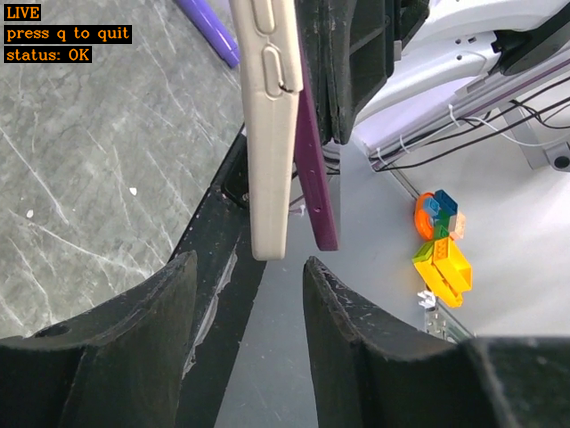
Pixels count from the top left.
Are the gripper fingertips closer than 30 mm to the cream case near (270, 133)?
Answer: no
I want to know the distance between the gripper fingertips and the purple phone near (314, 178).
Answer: 52 mm
